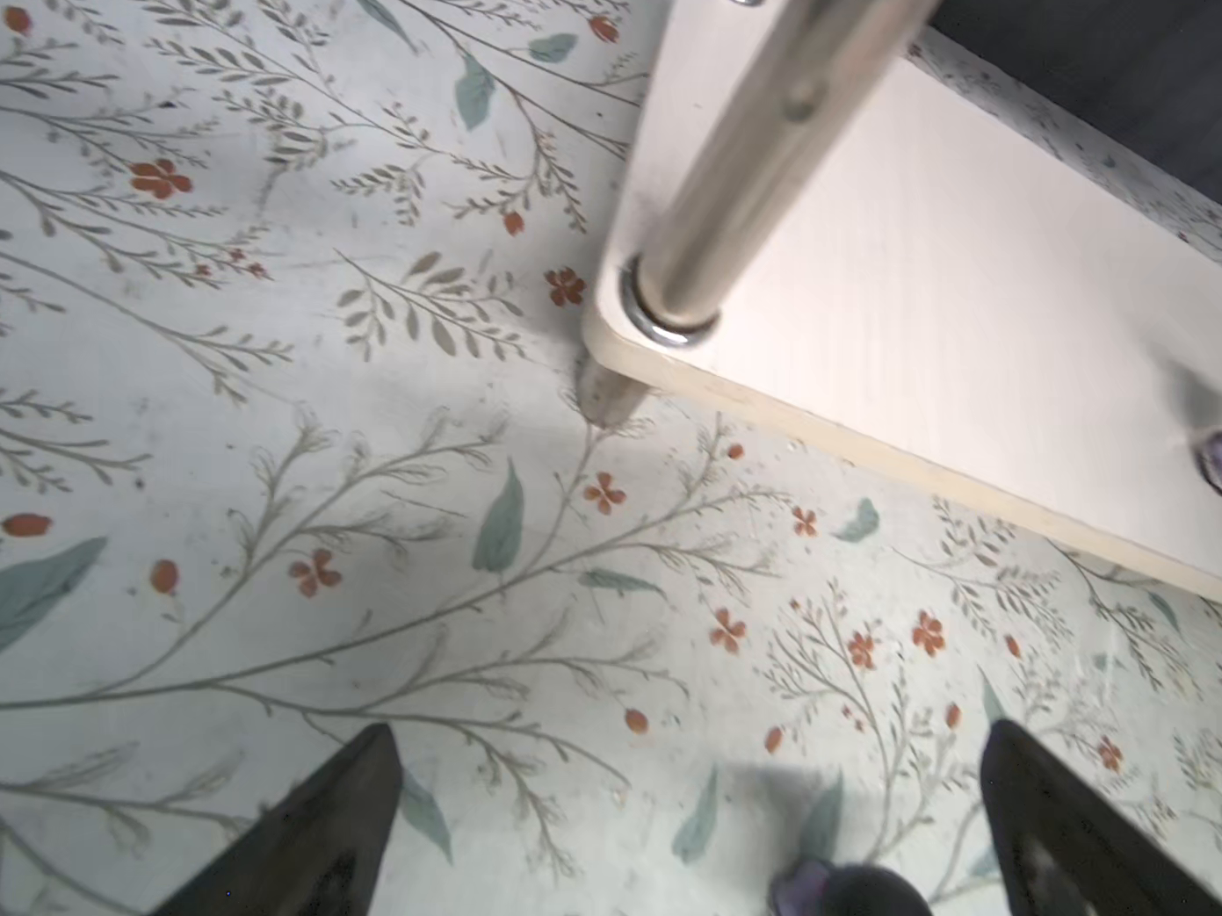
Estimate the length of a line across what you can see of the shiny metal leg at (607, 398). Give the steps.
True size ≈ 2.2 cm
Edges: (577, 382), (634, 412)
Size in the image = √((634 − 577)² + (412 − 382)²) = 64 px
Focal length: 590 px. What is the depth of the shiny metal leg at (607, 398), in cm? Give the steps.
Distance = focal length × true size / size in the image = 590 × 2.2 / 64 = 20.3 cm
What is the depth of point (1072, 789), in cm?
7.6
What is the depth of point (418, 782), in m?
0.156
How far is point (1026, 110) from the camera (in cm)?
47.7
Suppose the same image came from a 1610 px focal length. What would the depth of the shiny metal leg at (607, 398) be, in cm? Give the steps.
Distance = focal length × true size / size in the image = 1610 × 2.2 / 64 = 55.3 cm
